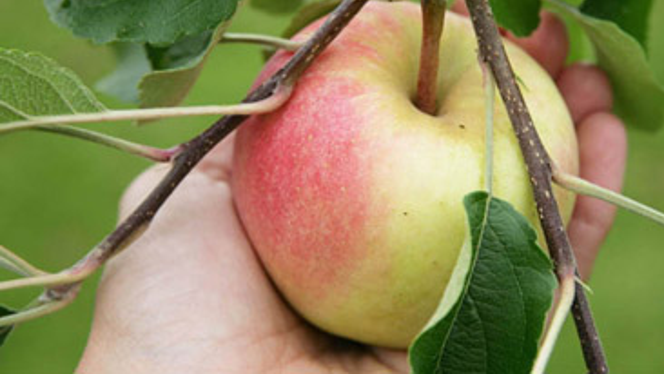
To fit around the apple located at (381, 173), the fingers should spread 7.3cm.
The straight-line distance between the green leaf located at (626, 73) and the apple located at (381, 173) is 9.3cm.
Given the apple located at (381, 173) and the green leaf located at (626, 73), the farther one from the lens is the green leaf.
